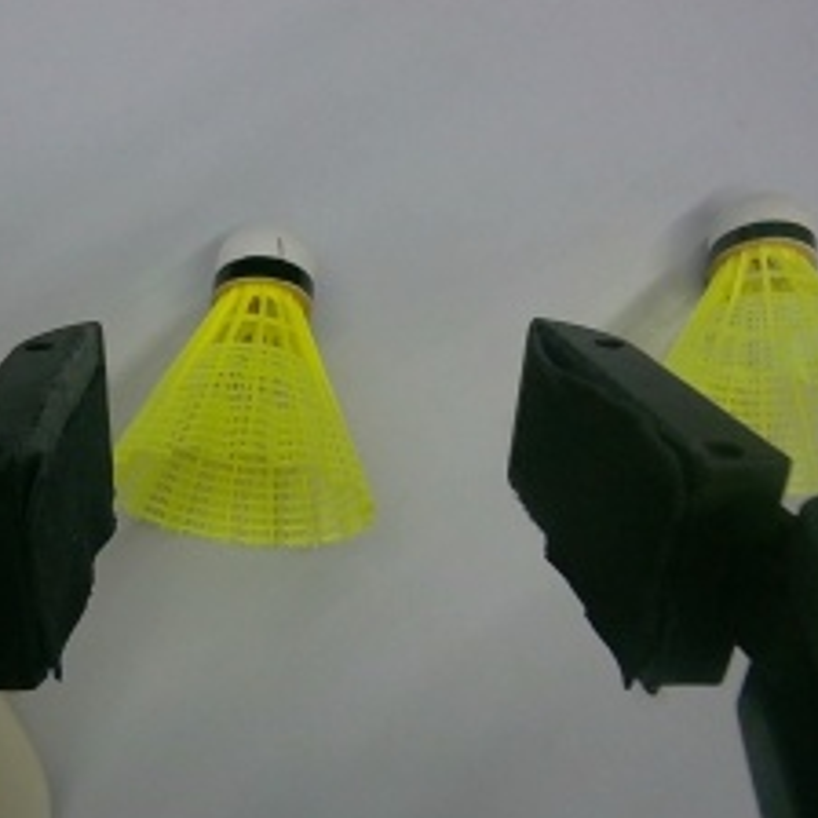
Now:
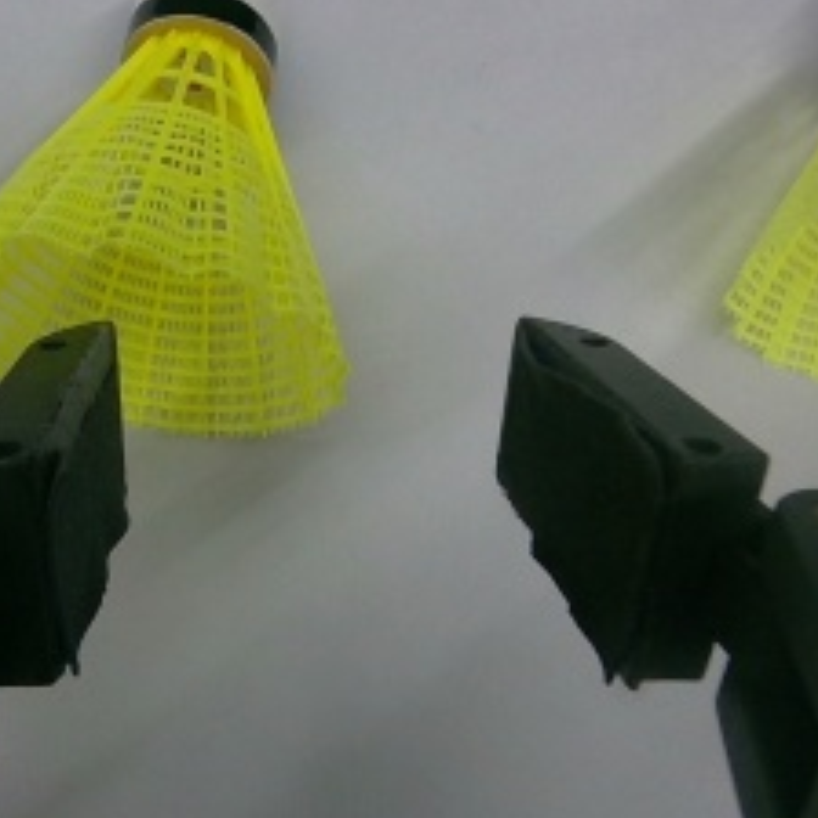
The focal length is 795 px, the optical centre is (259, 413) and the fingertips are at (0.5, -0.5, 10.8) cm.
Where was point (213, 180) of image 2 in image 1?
[280, 396]
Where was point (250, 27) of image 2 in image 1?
[297, 279]
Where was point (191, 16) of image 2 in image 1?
[258, 277]
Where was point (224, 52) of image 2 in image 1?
[282, 297]
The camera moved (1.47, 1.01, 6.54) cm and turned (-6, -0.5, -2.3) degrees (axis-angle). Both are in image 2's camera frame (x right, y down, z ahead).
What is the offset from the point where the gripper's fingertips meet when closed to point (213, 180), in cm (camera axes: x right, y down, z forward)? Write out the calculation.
Match in image 1: (280, 396)
Lens distortion: small
Without the rotation = (280, 396) rotated by (6, 0.5, 2.3) degrees = (289, 313)
Shift in y = 313 - 180 = 133 px
Pixels from centre = 313 - 413 = -100 px
Depth = (focal length * move down - pixels from centre * move ahead) / shift = (795 * 1.01 - (-100) * 6.54) / 133 = (802.95 - (-654)) / 133 = 1456.95 / 133 = 11.0 cm
Right of the camera = (x - centre x) * depth / focal length = (213 - 259) * 11.0 / 795 = -0.6 cm
Down from the camera = (y - centre y) * depth / focal length = (180 - 413) * 11.0 / 795 = -3.2 cm
From the fingertips = (right, down, depth) - fingertips = (-0.6, -3.2, 11.0) - (0.5, -0.5, 10.8) = (-1.1, -2.7, 0.2) cm
Would closing now pinch that exact spot? no
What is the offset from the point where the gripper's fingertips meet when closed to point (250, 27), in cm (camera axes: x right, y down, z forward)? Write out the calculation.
Match in image 1: (297, 279)
Lens distortion: small
Without the rotation = (297, 279) rotated by (6, 0.5, 2.3) degrees = (312, 193)
Shift in y = 193 - 27 = 166 px
Pixels from centre = 193 - 413 = -220 px
Depth = (focal length * move down - pixels from centre * move ahead) / shift = (795 * 1.01 - (-220) * 6.54) / 166 = (802.95 - (-1438.8)) / 166 = 2241.75 / 166 = 13.5 cm
Right of the camera = (x - centre x) * depth / focal length = (250 - 259) * 13.5 / 795 = -0.2 cm
Down from the camera = (y - centre y) * depth / focal length = (27 - 413) * 13.5 / 795 = -6.6 cm
From the fingertips = (right, down, depth) - fingertips = (-0.2, -6.6, 13.5) - (0.5, -0.5, 10.8) = (-0.7, -6.1, 2.7) cm
Would closing now pinch that exact spot? no
